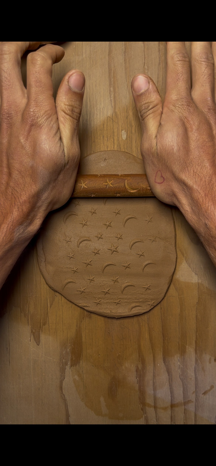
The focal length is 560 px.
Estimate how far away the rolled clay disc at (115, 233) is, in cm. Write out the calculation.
Endpoints: (107, 150), (107, 317)
True span: about 15.5 cm
Span in the image = 317 - 150 = 167 px
Distance from the camera = focal length * true span / span in the image = 560 * 15.5 / 167 = 52.0 cm
